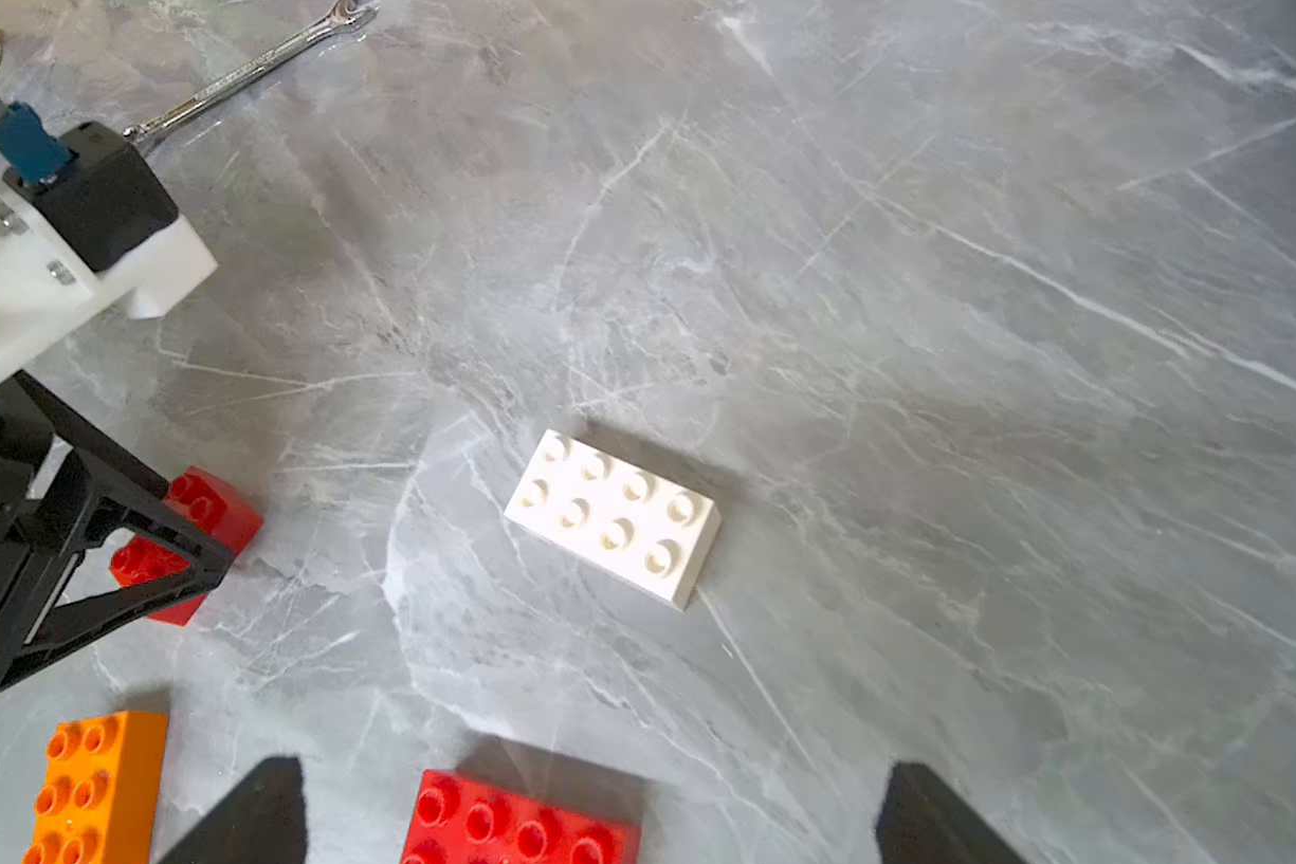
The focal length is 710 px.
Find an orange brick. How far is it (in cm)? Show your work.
Position in the image: (98, 800)
Opposite edges: (40, 793), (155, 809)
Apparent size = sqrt((155 - 40)^2 + (809 - 793)^2) = 116 px
Physical size ≈ 3.9 cm
Depth = focal length * physical size / apparent size = 710 * 3.9 / 116 = 23.9 cm
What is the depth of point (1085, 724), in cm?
18.8
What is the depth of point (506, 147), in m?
0.342
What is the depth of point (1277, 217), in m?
0.226
